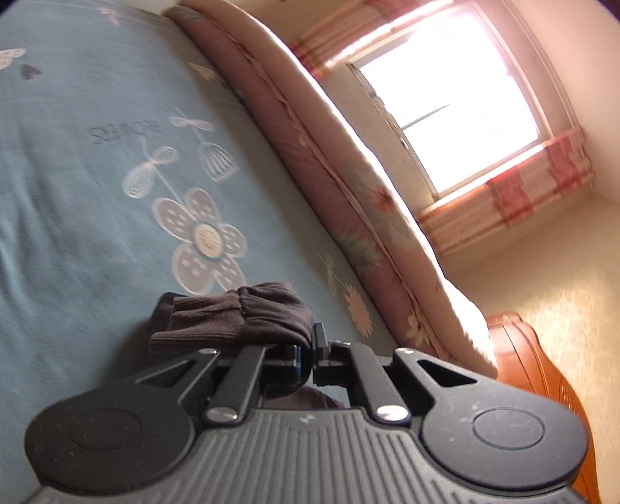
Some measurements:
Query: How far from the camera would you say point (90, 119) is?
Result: 266 millimetres
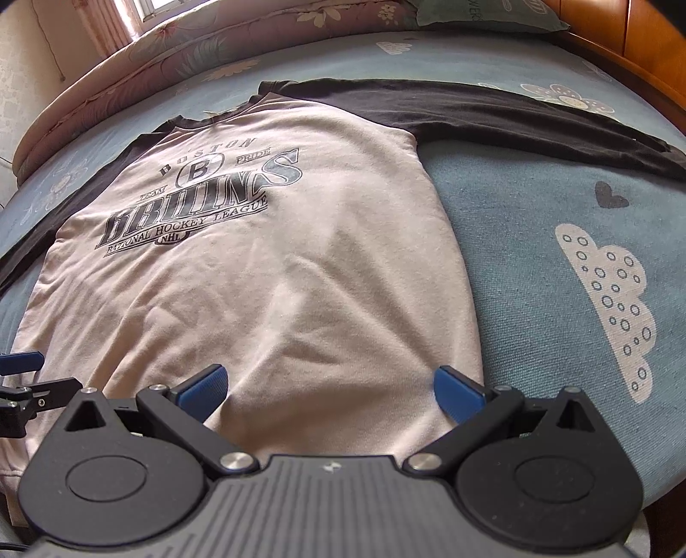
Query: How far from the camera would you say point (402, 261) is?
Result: 188 millimetres
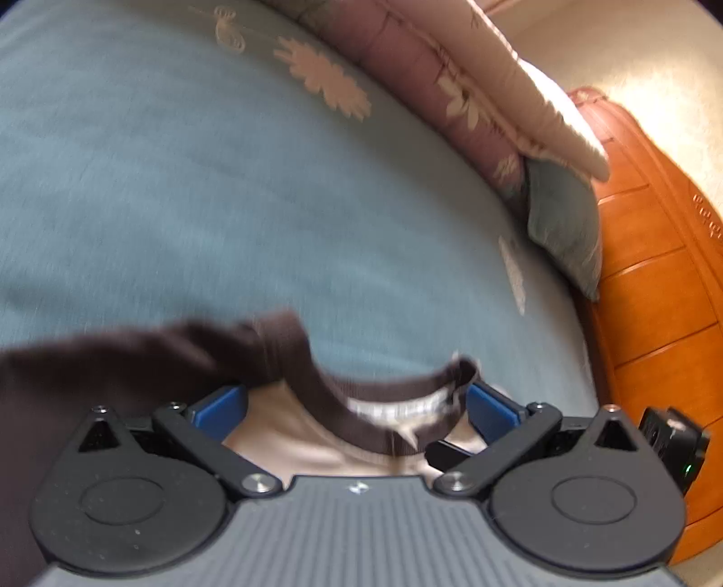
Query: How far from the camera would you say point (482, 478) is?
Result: 61 millimetres
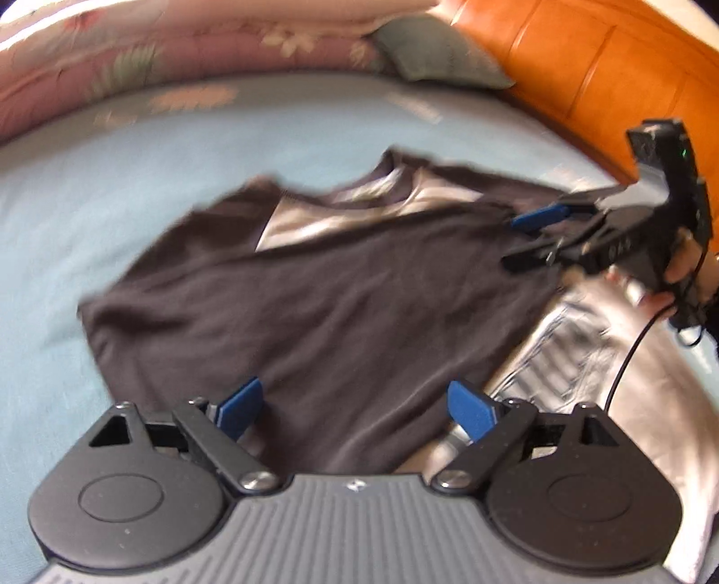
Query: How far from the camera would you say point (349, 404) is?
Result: 163 millimetres
